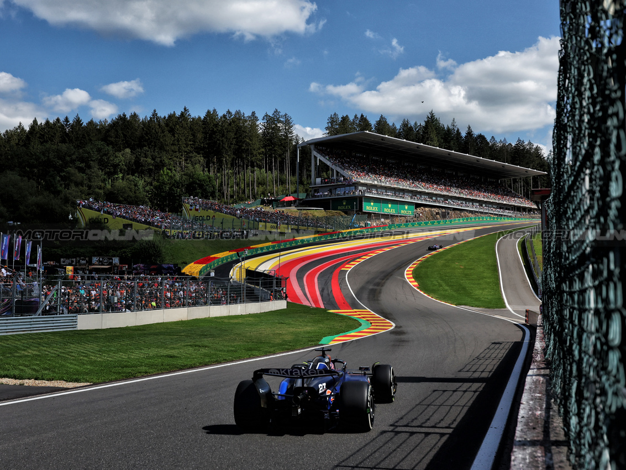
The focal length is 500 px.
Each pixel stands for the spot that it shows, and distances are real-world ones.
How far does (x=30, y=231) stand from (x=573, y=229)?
52458 millimetres

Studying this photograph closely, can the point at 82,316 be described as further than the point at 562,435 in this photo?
Yes

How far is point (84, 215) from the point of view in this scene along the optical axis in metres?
55.6

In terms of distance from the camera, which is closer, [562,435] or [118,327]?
[562,435]

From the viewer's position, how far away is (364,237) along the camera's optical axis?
60.1 m

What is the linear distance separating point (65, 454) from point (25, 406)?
2.93 metres

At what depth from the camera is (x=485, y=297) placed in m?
34.9

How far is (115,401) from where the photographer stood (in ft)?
25.8

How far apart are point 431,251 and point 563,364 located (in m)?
49.8

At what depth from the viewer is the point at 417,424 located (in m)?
6.37

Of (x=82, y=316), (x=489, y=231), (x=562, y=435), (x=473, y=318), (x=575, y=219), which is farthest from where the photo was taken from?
(x=489, y=231)

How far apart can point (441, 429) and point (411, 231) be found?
6224 cm

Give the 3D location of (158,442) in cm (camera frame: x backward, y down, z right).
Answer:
(-572, 233, -174)

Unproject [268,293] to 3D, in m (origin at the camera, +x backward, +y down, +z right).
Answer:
(-30.70, 3.56, -2.72)

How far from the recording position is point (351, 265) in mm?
45895

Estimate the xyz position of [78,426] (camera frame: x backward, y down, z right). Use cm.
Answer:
(-643, 241, -297)

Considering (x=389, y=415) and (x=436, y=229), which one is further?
(x=436, y=229)

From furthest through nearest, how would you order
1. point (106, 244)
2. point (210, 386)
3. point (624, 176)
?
point (106, 244), point (210, 386), point (624, 176)

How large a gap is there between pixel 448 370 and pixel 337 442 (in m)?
5.12

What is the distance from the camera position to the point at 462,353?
509 inches

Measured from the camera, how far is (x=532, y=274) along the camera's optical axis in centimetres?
4092

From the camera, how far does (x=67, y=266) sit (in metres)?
38.7

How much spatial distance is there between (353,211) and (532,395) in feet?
241
